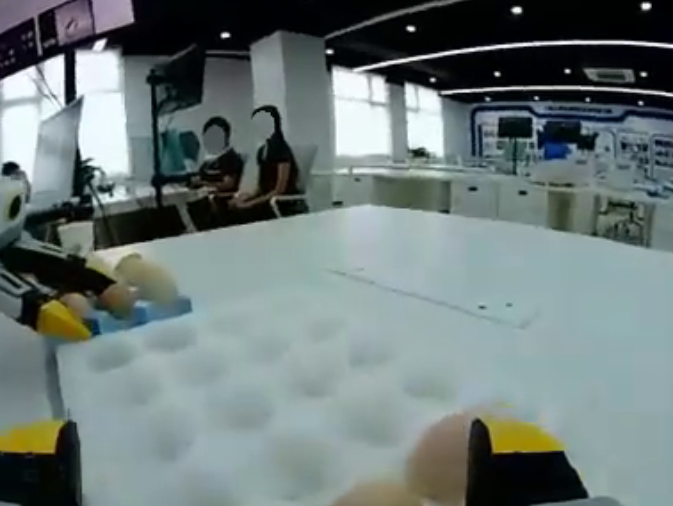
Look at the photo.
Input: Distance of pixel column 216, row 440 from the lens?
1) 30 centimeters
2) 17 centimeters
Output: 2)
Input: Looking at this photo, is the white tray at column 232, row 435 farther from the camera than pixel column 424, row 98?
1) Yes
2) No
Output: 2)
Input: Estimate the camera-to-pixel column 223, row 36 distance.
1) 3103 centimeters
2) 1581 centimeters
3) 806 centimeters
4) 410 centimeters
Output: 4)
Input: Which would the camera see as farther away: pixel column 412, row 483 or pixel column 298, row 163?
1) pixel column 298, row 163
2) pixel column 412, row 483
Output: 1)
